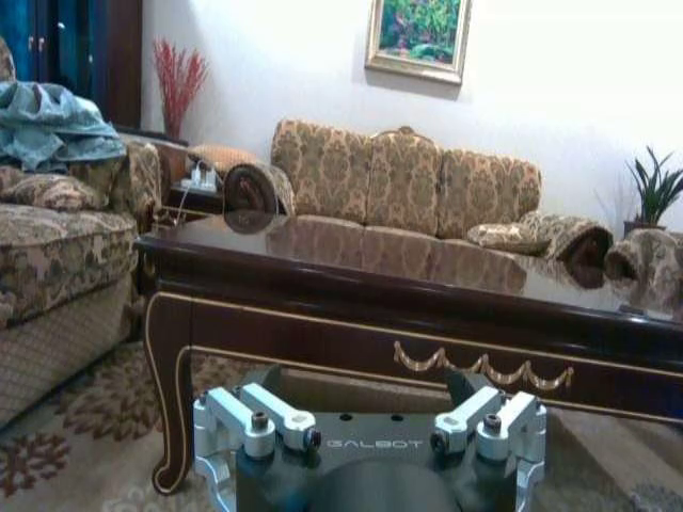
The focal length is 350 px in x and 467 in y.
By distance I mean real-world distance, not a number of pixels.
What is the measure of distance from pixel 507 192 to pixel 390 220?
0.891 metres

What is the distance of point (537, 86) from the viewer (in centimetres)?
281.3

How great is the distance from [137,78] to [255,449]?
3.261 meters

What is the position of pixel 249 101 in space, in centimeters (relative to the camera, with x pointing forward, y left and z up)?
(281.8, 78.1, 95.0)

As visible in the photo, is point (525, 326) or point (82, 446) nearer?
point (525, 326)

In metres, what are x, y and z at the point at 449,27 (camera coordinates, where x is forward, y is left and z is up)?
(2.753, -0.835, 1.377)

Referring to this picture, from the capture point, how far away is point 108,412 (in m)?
1.151

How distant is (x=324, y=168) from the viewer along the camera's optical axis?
100.80 inches

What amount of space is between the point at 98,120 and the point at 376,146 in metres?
1.736

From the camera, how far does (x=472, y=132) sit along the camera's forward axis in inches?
112.36

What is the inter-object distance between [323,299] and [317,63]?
2.320m

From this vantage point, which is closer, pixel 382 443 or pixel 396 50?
pixel 382 443

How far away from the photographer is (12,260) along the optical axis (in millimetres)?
891

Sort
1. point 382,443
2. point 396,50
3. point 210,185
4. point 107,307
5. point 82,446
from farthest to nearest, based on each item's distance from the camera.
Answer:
point 396,50
point 210,185
point 107,307
point 82,446
point 382,443

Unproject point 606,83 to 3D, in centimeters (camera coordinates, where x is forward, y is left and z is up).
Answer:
(281.2, -214.1, 106.4)

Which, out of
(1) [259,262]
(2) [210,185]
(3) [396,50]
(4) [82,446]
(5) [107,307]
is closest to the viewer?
(1) [259,262]

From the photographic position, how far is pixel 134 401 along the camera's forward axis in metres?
1.211

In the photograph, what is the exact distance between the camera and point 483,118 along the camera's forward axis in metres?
2.842

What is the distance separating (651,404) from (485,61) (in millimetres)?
2434

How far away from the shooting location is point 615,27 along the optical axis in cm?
276.1

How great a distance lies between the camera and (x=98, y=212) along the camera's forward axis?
50.98 inches

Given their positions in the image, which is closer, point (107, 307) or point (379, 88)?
point (107, 307)

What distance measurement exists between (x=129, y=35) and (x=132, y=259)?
195.7cm
